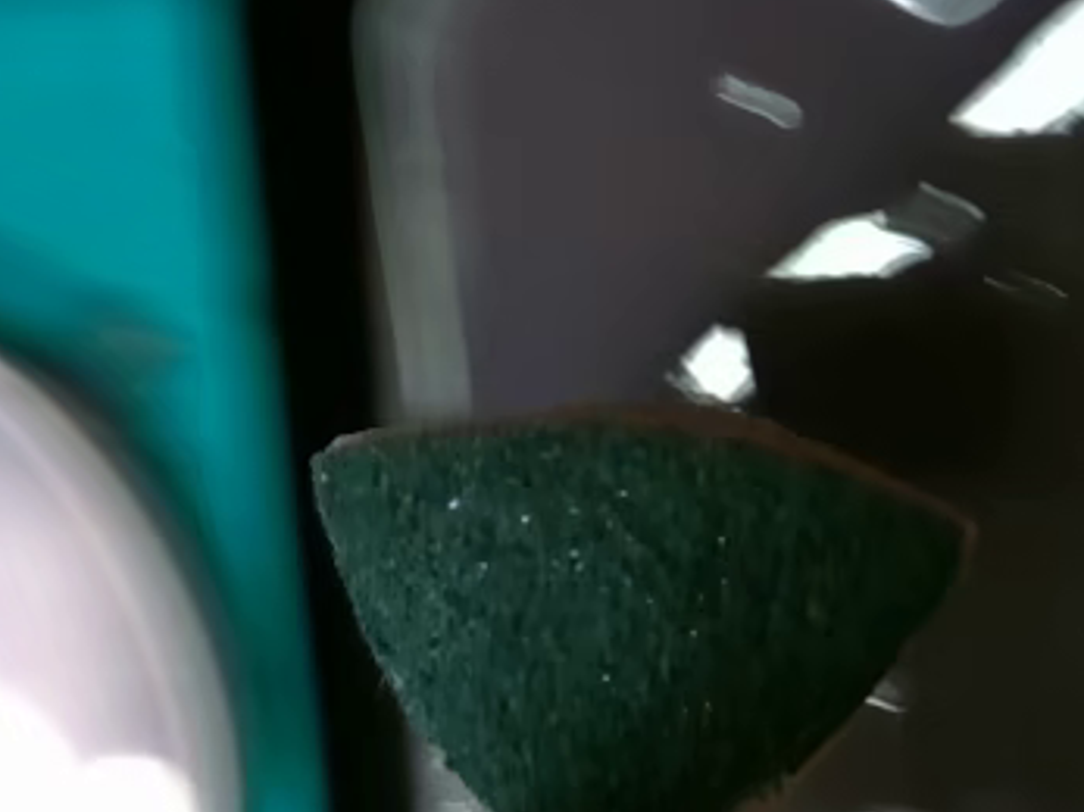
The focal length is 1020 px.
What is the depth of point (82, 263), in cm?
22.4
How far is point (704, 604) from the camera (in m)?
0.08
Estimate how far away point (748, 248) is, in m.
0.17
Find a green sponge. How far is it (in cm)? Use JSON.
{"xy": [648, 582], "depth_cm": 8.0}
